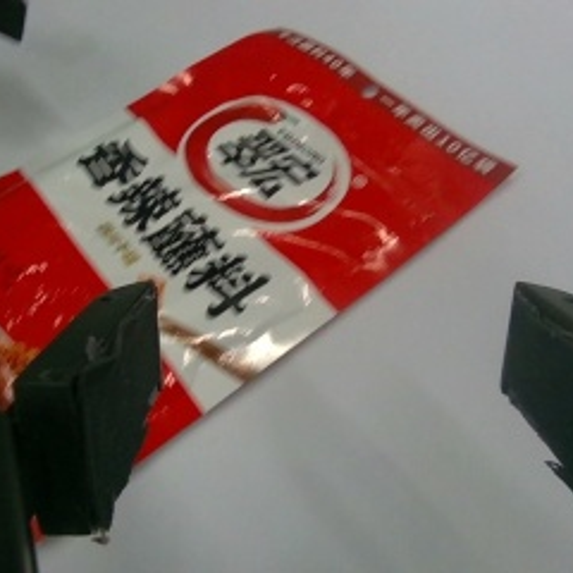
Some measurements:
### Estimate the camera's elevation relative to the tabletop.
About 0.174 meters.

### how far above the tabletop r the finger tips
About 0.073 meters.

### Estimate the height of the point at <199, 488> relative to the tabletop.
About 0.000 meters.

